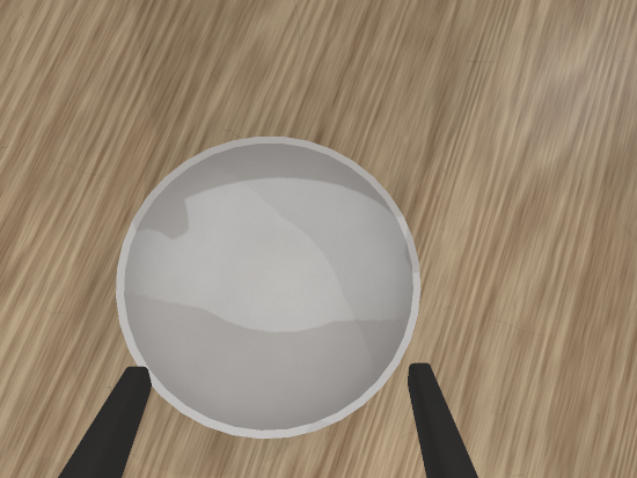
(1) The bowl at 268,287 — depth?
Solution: Its depth is about 8.4 inches.
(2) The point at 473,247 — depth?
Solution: Its depth is about 9.0 inches.
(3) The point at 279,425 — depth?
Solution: Its depth is about 7.1 inches.
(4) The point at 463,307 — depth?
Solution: Its depth is about 8.8 inches.
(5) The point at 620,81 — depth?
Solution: Its depth is about 9.9 inches.
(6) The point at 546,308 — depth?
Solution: Its depth is about 8.9 inches.
